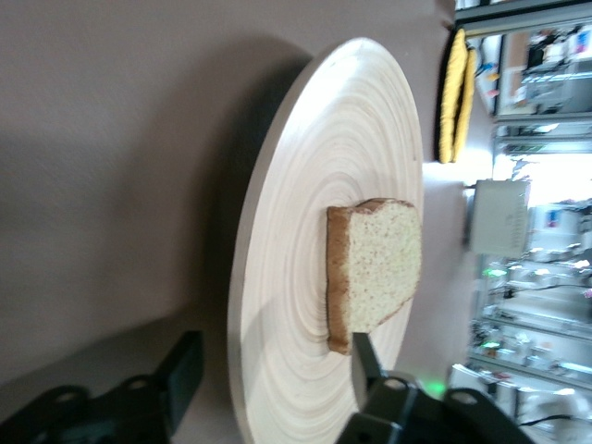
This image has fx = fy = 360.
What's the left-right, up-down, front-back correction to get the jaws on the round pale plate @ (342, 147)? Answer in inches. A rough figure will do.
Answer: right by 2 inches, up by 4 inches and forward by 4 inches
